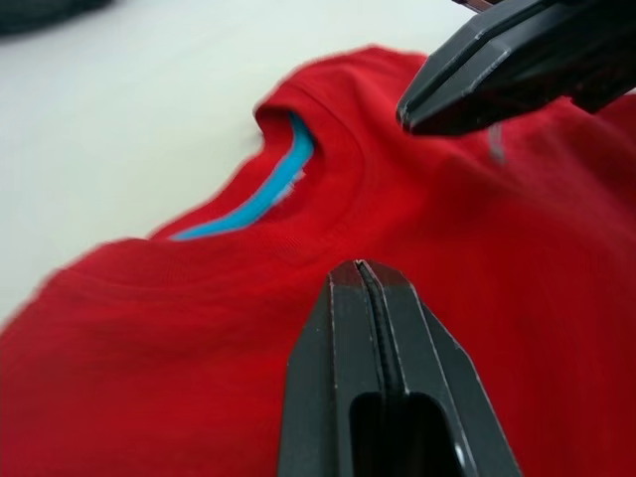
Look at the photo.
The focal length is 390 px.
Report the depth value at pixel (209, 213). Somewhere near 6.2 in.
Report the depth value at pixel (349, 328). Somewhere near 2.6 in.
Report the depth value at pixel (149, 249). Somewhere near 5.2 in.
